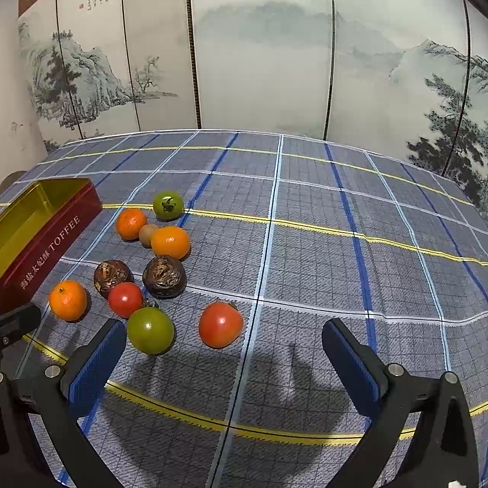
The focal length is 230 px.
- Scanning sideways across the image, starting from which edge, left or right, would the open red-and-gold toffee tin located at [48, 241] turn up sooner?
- left
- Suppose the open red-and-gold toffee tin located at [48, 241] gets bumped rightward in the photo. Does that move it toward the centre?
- yes
